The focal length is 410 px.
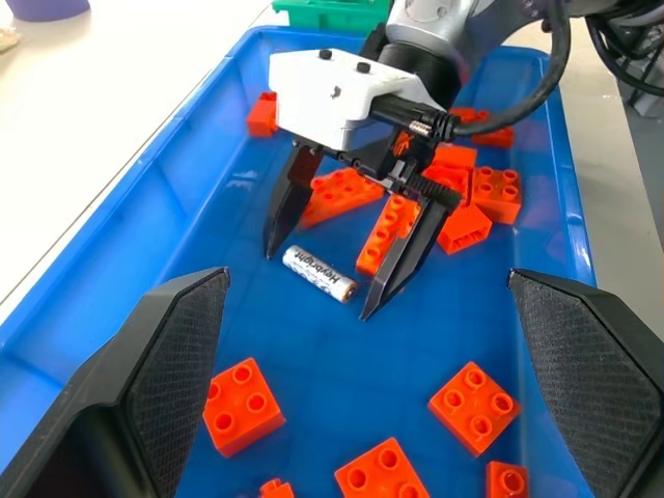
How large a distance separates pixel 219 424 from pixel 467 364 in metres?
0.115

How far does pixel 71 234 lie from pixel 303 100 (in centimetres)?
19.2

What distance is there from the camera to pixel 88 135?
0.333 m

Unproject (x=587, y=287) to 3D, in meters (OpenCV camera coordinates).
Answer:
(0.051, 0.007, 0.080)

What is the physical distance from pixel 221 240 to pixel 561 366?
211 millimetres

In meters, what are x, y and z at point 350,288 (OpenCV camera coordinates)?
(0.011, 0.020, 0.219)

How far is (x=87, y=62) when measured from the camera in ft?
1.364

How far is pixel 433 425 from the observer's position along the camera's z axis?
184 mm

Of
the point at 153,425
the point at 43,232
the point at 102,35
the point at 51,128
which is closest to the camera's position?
the point at 153,425

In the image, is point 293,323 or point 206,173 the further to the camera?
point 206,173

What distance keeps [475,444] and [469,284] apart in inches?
3.47

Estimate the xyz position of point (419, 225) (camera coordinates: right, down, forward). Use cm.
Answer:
(4.4, -1.2, 20.0)

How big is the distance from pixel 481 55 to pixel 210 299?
7.47 inches

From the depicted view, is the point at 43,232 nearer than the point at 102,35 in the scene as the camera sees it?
Yes

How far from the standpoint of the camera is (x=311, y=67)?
6.11 inches

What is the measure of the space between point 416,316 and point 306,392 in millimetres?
70

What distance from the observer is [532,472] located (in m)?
0.164

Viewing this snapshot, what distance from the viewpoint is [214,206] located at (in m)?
0.272

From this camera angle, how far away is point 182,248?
25.0 centimetres

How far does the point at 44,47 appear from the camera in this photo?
0.439 m

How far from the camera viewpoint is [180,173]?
24.4 cm

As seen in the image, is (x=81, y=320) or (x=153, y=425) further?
(x=81, y=320)

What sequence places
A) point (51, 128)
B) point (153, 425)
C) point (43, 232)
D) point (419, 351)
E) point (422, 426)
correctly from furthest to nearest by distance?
point (51, 128)
point (43, 232)
point (419, 351)
point (422, 426)
point (153, 425)
